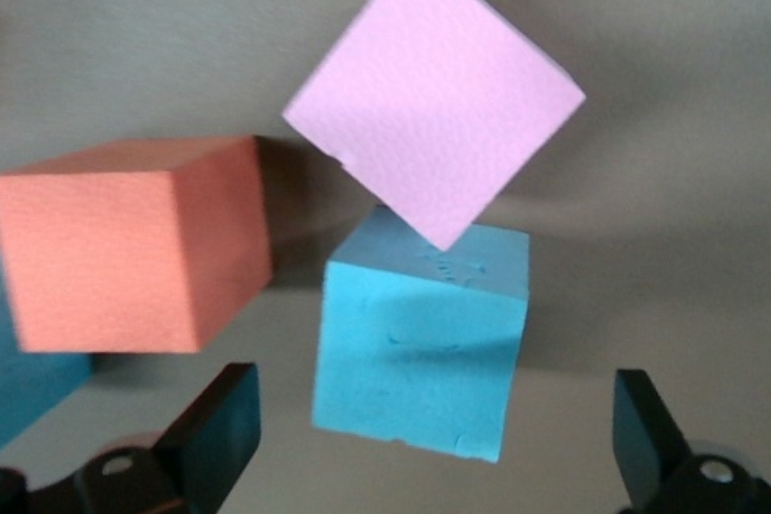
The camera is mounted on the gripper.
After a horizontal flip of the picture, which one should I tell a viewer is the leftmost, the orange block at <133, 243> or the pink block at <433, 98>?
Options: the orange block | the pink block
the pink block

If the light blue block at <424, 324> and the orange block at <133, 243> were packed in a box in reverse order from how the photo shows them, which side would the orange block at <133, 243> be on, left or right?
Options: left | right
right

